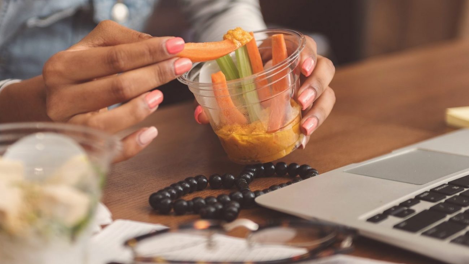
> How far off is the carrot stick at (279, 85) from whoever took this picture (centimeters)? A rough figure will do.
69 centimeters
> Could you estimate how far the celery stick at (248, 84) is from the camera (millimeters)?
679 millimeters
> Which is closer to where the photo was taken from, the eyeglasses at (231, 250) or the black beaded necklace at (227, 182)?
the eyeglasses
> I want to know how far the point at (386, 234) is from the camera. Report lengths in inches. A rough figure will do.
22 inches
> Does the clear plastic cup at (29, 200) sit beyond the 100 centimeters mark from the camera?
no
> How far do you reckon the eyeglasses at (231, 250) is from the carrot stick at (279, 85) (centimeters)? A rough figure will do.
16 centimeters
